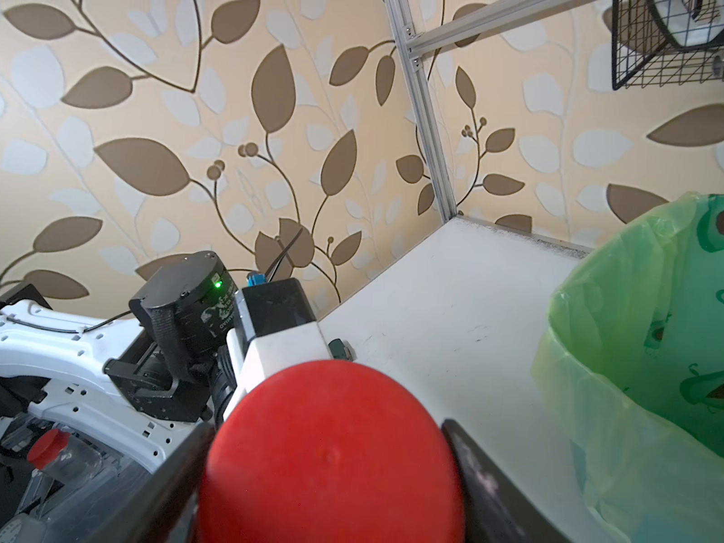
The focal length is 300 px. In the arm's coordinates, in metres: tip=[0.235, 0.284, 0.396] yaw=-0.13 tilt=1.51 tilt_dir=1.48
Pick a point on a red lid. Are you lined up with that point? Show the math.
Red lid: pixel (332, 460)
Where the gripper would land if it went straight down: (324, 439)
Gap right in the picture ≈ 0.008 m
Gap up in the picture ≈ -0.014 m
Picture right, in the arm's axes = (cos(yaw), sin(yaw)) = (cos(-0.13), sin(-0.13)) = (0.992, -0.130)
Picture up, in the arm's axes = (-sin(yaw), cos(yaw)) = (0.130, 0.992)
Move = gap right × picture right + gap up × picture up = 0.008 × (0.992, -0.130) + (-0.014) × (0.130, 0.992) = (0.006, -0.015) m
Target = tip + move = (0.235, 0.284) + (0.006, -0.015) = (0.241, 0.269) m
Length of the move = √(0.006² + (-0.015)²) = 0.016 m
Lined up (within 0.02 m)? 0.016 < 0.02, so yes
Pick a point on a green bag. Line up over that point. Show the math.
Green bag: pixel (640, 370)
Where the gripper would land if it went straight down: (324, 439)
Gap right in the picture ≈ 0.221 m
Gap up in the picture ≈ 0.162 m
Picture right, in the arm's axes = (cos(yaw), sin(yaw)) = (cos(-0.13), sin(-0.13)) = (0.992, -0.130)
Picture up, in the arm's axes = (-sin(yaw), cos(yaw)) = (0.130, 0.992)
Move = gap right × picture right + gap up × picture up = 0.221 × (0.992, -0.130) + 0.162 × (0.130, 0.992) = (0.240, 0.132) m
Target = tip + move = (0.235, 0.284) + (0.240, 0.132) = (0.475, 0.416) m
Length of the move = √(0.240² + 0.132²) = 0.274 m
Lined up before moving (within 0.02 m)? 0.274 ≥ 0.02, so no
